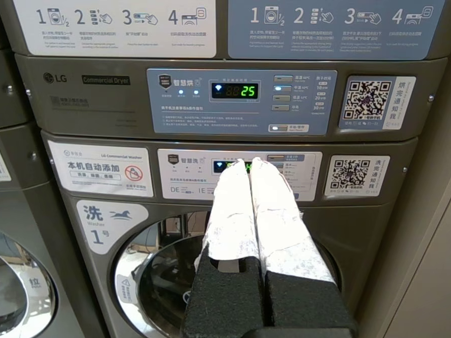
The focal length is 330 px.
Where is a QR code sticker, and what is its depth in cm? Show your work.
Pixel: (369, 92)
Endpoints: (346, 100), (387, 100)
Apparent size = 387 − 346 = 41 px
True size ≈ 6.4 cm
Distance from the camera = focal length × true size / apparent size = 330 × 6.4 / 41 = 51.5 cm
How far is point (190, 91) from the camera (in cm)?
50.6
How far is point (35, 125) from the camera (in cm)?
63.3
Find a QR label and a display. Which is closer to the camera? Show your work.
QR label: pixel (355, 171), depth ≈ 58.9 cm
Display: pixel (223, 90), depth ≈ 50.4 cm
Depths: 50.4 < 58.9
Answer: display
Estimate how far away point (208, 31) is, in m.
0.46
